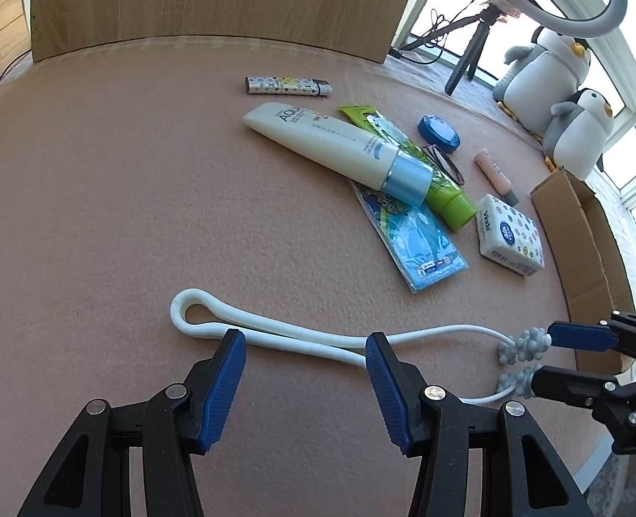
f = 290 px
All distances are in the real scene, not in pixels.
The estimated distance from pixel (479, 124) to pixel (200, 243) is 0.410 m.
Measured in 3D, the distance from pixel (387, 438) to pixel (375, 361) is 0.078 m.
A straight line from pixel (258, 48) to pixel (240, 225) would be 0.262 m long.
In this photo, of pixel (240, 225) and pixel (479, 124), the more distant one is pixel (479, 124).
The z-distance from the camera to pixel (303, 203) is 0.186 m.
